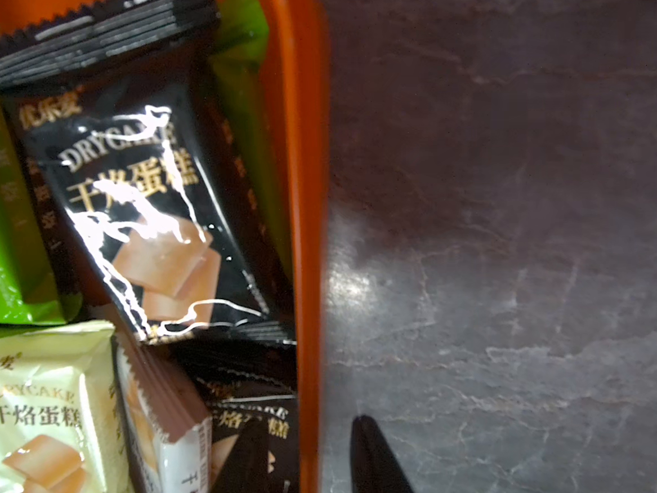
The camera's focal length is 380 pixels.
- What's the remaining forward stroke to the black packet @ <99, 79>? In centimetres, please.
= 2.1
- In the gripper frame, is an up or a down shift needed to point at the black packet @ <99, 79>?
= up
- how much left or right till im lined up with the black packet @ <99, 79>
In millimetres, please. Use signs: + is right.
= -44
